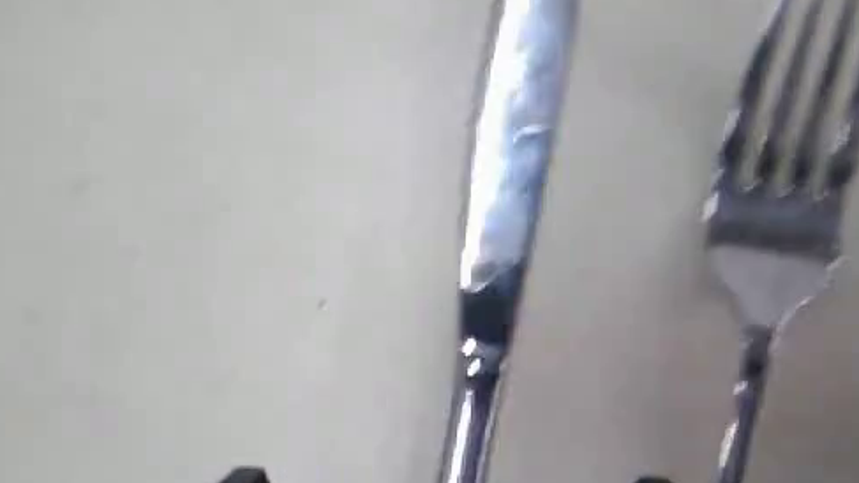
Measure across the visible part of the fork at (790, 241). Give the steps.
True size: about 2.7 cm
Edge pixels: (704, 222), (840, 253)
Apparent size = sqrt((840 - 704)^2 + (253 - 222)^2) = 139 px
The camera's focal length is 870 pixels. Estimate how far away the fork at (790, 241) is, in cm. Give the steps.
Depth = focal length * true size / apparent size = 870 * 2.7 / 139 = 16.9 cm
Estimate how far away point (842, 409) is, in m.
0.178
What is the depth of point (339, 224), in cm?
19.3
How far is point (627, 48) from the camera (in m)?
0.176
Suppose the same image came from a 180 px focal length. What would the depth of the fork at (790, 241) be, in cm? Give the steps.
Depth = focal length * true size / apparent size = 180 * 2.7 / 139 = 3.5 cm
